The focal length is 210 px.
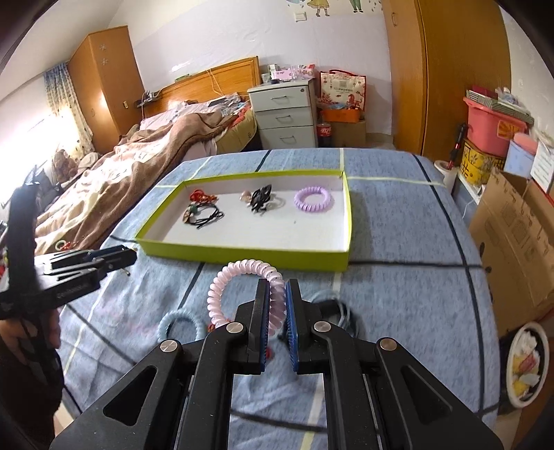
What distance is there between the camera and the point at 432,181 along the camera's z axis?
11.00 inches

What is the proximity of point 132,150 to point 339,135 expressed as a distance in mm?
1521

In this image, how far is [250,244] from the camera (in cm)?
25.2

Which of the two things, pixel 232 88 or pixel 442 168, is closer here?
pixel 442 168

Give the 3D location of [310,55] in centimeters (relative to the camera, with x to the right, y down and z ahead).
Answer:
(27.7, -138.6, 122.7)

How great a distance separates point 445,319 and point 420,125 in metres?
1.009

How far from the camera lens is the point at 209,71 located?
142.0 cm

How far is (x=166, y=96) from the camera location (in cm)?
166.4

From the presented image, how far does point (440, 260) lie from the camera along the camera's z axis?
18.2cm

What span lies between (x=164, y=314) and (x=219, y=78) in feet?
6.327

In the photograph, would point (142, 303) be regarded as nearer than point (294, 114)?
Yes

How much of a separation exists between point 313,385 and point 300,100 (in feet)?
4.510

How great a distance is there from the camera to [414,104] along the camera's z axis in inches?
30.27

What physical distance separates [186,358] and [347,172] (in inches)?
13.46

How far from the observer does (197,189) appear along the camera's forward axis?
1.091ft

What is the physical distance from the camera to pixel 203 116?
3.925 ft

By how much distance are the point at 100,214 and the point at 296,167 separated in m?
0.664

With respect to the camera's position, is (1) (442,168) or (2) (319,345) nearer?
(2) (319,345)

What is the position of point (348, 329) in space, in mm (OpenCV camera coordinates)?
(60, 79, 155)

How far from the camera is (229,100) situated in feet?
4.557

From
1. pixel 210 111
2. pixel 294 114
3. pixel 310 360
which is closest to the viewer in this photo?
pixel 310 360

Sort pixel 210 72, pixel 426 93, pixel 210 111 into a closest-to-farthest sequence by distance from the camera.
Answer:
1. pixel 426 93
2. pixel 210 111
3. pixel 210 72

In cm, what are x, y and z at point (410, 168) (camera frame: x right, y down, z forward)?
(24.2, -11.5, 31.5)
